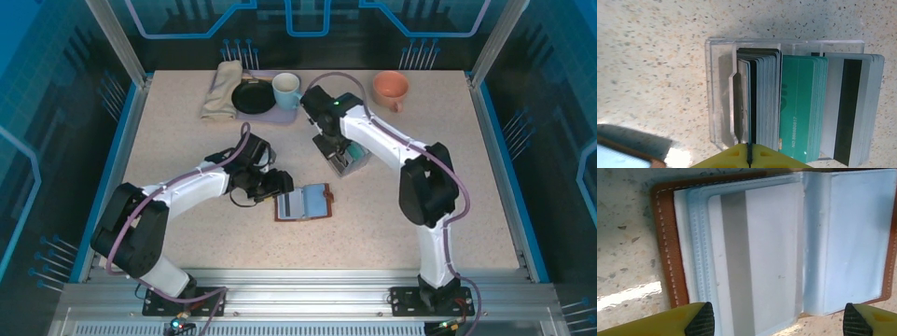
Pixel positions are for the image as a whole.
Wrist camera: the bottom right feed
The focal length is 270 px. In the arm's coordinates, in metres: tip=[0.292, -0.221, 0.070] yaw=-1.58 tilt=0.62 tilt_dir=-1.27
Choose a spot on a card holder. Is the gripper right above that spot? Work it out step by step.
Card holder: at (850, 240)
Where the gripper would land: (725, 265)
Offset right in the image ≈ 0.081 m
Offset up in the image ≈ -0.002 m
Image right, in the arm's axes = (cos(yaw), sin(yaw)) = (cos(-1.58), sin(-1.58)) = (-0.009, -1.000)
Image up, in the arm's axes = (-sin(yaw), cos(yaw)) = (1.000, -0.009)
Move = offset right × image right + offset up × image up = 0.081 × (-0.009, -1.000) + (-0.002) × (1.000, -0.009) = (-0.003, -0.081) m
New position = tip + move = (0.292, -0.221) + (-0.003, -0.081) = (0.289, -0.302) m
Distance to move = √((-0.003)² + (-0.081)²) = 0.081 m
Lined up (within 0.02 m)? 0.081 ≥ 0.02, so no
